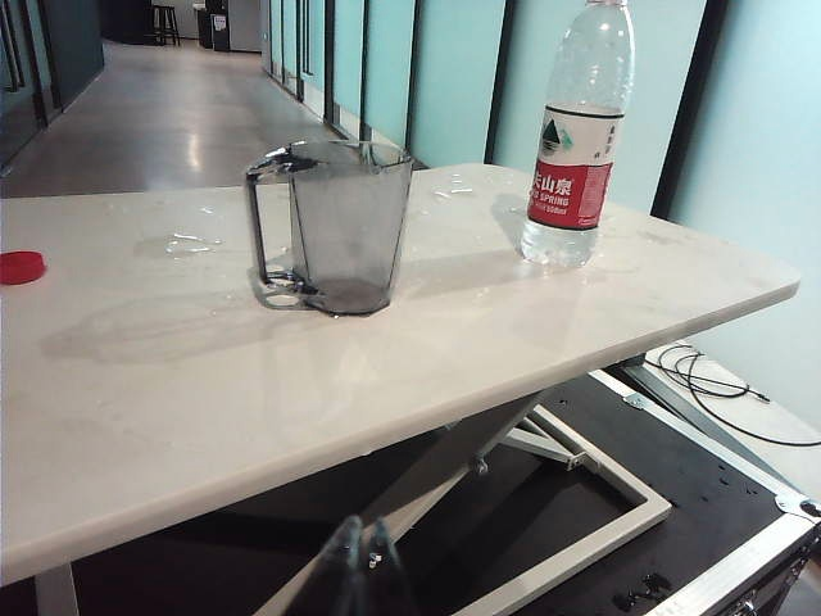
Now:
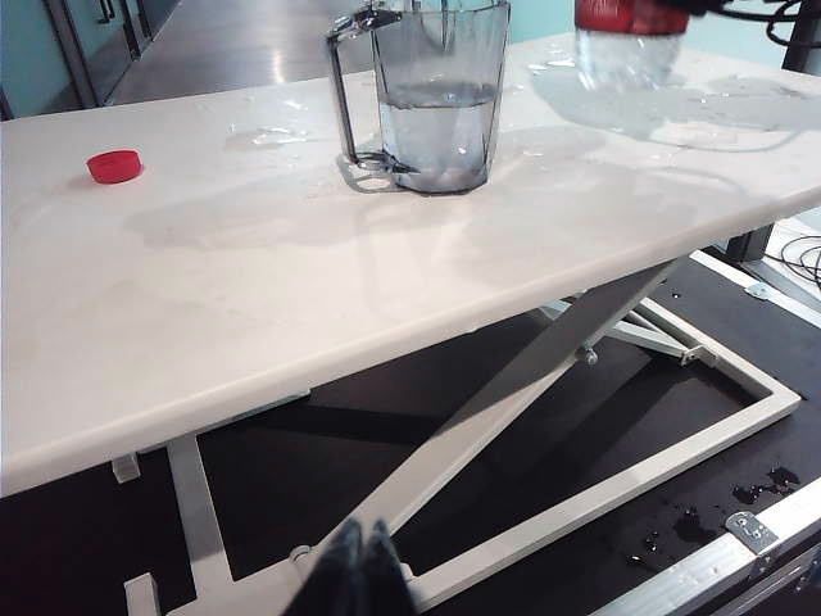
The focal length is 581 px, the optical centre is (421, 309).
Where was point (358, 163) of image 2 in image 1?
[268, 284]
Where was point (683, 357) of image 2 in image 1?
[568, 463]
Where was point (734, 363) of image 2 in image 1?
[613, 470]
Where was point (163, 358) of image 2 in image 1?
[51, 482]
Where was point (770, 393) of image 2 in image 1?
[645, 500]
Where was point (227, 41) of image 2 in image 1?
[144, 121]
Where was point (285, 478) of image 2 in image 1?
[164, 593]
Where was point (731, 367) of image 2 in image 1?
[611, 474]
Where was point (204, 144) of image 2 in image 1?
[113, 247]
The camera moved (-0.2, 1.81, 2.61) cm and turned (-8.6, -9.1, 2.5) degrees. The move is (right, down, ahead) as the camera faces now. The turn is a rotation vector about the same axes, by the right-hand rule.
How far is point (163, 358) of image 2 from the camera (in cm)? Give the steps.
In image 1: (51, 482)
Lens distortion: small
Without the rotation = (51, 482) rotated by (8.6, 9.1, -2.5) degrees = (184, 393)
Parallax in y = 393 − 358 = 35 px
Pixels from centre = 393 − 309 = 84 px
Depth = (focal length × move down − pixels from centre × move ahead) / parallax = (581 × 1.81 − 84 × 2.61) / 35 = (1051.61 − 219.24) / 35 = 832.37 / 35 = 23.8 cm
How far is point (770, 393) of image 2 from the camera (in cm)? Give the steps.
In image 1: (645, 500)
Lens distortion: small
Without the rotation = (645, 500) rotated by (8.6, 9.1, -2.5) degrees = (755, 406)
Parallax in x = 755 − 770 = -15 px
Pixels from centre = 755 − 421 = 334 px
Depth = (focal length × move right − pixels from centre × move ahead) / parallax = (581 × (-0.2) − 334 × 2.61) / (-15) = (-116.2 − 871.74) / (-15) = -987.94 / (-15) = 65.9 cm
